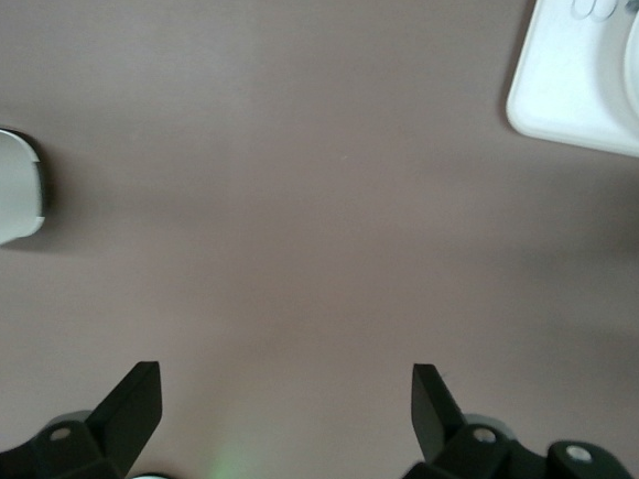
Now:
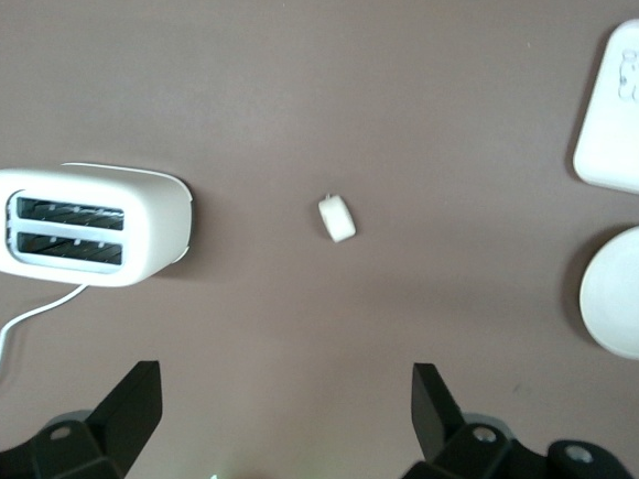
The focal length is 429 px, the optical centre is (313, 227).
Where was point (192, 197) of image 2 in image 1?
[38, 157]
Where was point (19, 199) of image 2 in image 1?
out of view
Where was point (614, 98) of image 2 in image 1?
[565, 15]
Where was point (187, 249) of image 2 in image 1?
[41, 220]
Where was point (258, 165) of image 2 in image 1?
[114, 116]
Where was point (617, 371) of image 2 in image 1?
[559, 364]
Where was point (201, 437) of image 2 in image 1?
hidden
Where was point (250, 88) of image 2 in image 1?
[92, 17]
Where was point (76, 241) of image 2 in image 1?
out of view
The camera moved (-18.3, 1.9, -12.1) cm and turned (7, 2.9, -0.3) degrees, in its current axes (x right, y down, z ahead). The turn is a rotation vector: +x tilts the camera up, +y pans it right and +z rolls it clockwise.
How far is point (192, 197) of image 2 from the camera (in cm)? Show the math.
Same point in image 1: (38, 157)
Lens distortion: small
Corrected for the turn = (38, 157) rotated by (-7, -2.9, 0.3) degrees = (10, 207)
Disparity in x = 10 - 192 = -182 px
Pixels from centre = 10 - 313 = -303 px
Depth = (focal length · move right - pixels from centre · move ahead) / disparity = (429 · (-18.3) - (-303) · (-12.1)) / (-182) = (-7850.7 - 3666.3) / (-182) = -11517 / (-182) = 63.3 cm
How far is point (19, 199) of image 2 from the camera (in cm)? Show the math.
Same point in image 1: out of view, so can't triangulate
Depth by eye ≈ 50.0 cm
